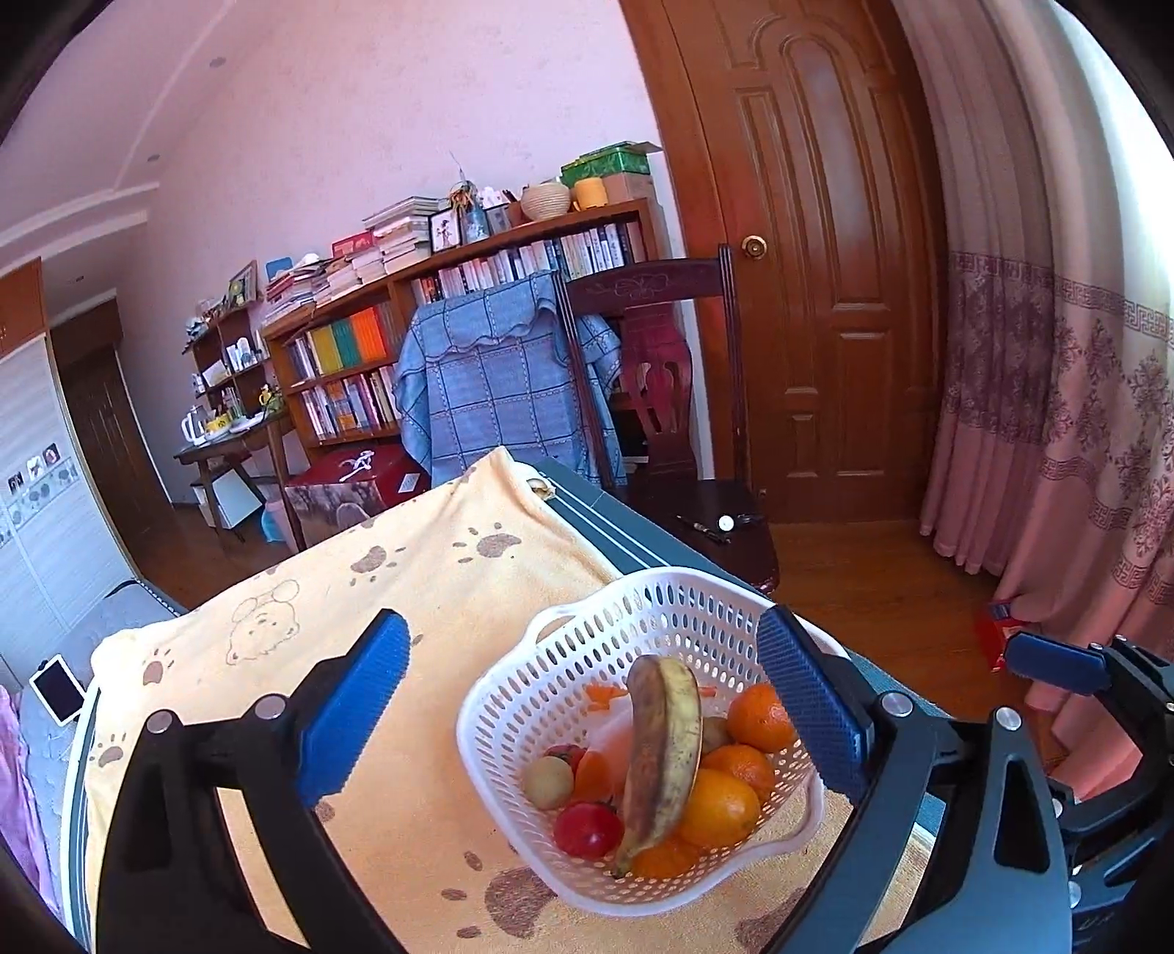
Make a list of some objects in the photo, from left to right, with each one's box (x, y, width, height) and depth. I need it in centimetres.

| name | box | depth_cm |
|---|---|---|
| wooden bookshelf | [262, 199, 405, 263] | 123.7 |
| red cardboard box | [286, 443, 144, 102] | 128.5 |
| blue plaid cloth | [393, 272, 231, 214] | 113.6 |
| white plastic basket | [456, 568, 368, 349] | 24.1 |
| red tomato | [543, 744, 43, 29] | 21.1 |
| red tomato | [553, 803, 71, 58] | 15.4 |
| dark wooden chair | [555, 245, 224, 349] | 87.0 |
| orange fruit | [567, 750, 47, 55] | 18.8 |
| banana | [612, 655, 90, 223] | 13.8 |
| orange fruit | [631, 834, 70, 45] | 14.2 |
| brown wooden door | [662, 0, 282, 522] | 109.2 |
| orange fruit | [676, 768, 84, 80] | 13.7 |
| orange fruit | [700, 744, 75, 61] | 17.2 |
| orange fruit | [726, 683, 72, 70] | 18.7 |

